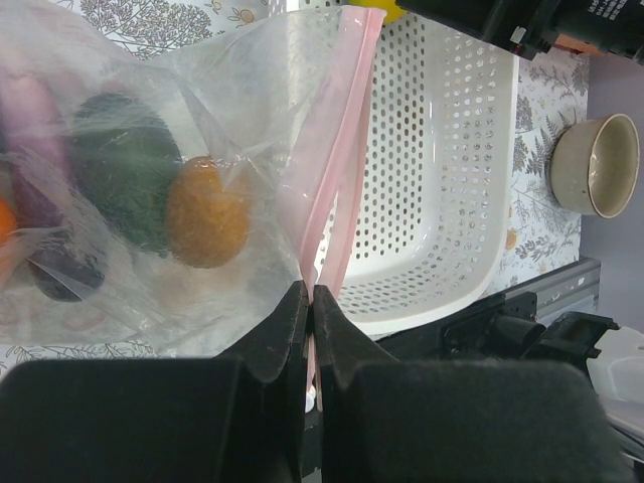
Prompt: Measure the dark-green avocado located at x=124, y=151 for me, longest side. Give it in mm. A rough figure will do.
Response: 97 millimetres

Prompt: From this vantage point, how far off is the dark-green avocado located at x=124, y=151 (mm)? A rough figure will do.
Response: 287 millimetres

